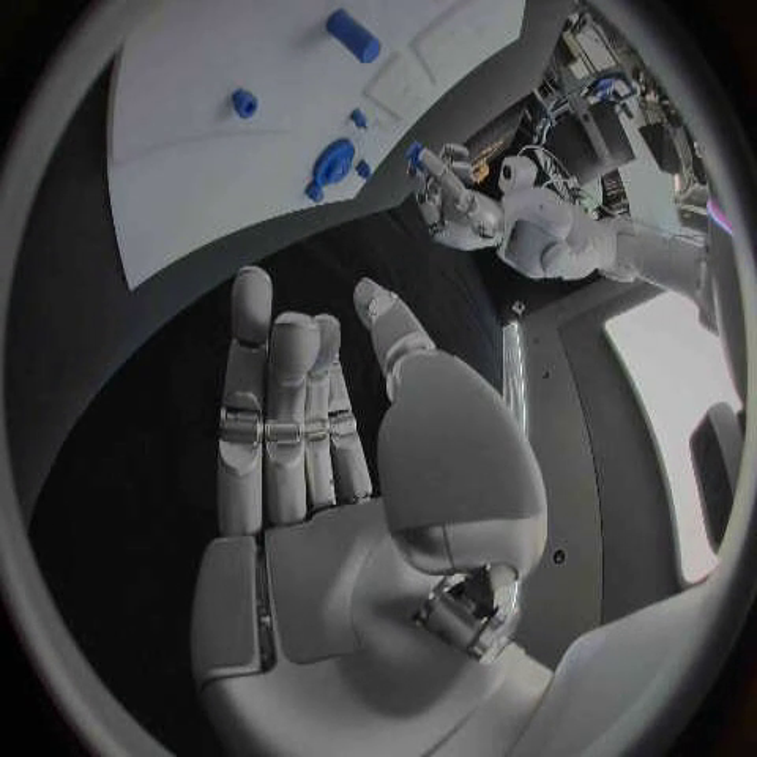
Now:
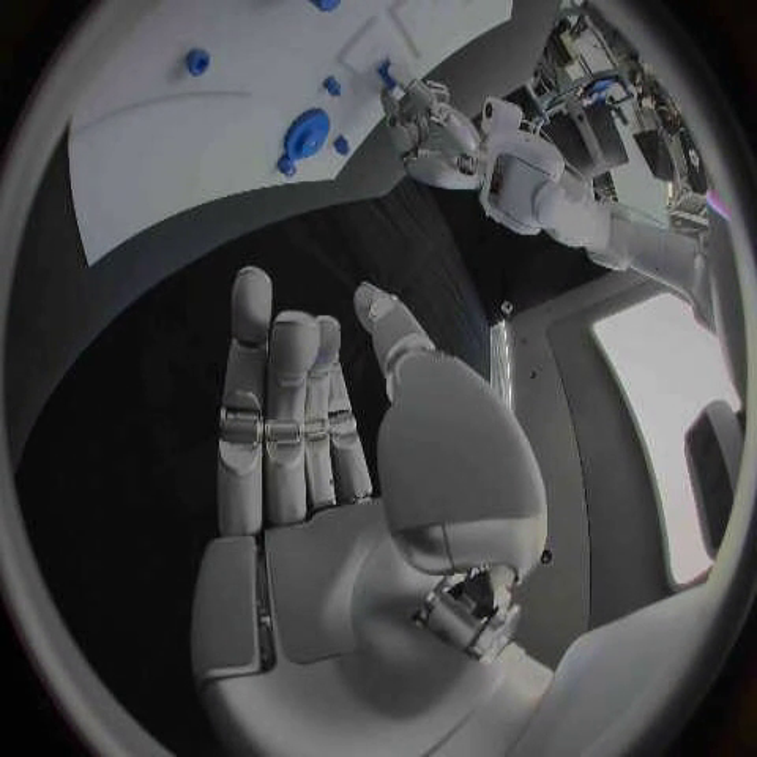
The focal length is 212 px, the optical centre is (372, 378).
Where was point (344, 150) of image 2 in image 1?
[365, 173]
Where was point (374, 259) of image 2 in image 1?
[388, 266]
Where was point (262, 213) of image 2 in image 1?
[289, 234]
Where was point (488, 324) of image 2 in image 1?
[500, 324]
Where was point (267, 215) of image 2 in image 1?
[293, 235]
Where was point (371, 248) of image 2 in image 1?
[384, 255]
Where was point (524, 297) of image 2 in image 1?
[536, 296]
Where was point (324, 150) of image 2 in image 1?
[348, 175]
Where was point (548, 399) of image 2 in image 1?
[560, 399]
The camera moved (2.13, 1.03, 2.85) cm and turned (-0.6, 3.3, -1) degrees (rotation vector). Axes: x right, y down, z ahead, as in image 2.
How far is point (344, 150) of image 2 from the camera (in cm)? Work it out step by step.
Same point in image 1: (365, 173)
Lens distortion: too large to triangulate
Depth by eye ≈ 24.1 cm
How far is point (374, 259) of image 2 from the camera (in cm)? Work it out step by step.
Same point in image 1: (388, 266)
Lens distortion: too large to triangulate
Depth by eye ≈ 105.7 cm
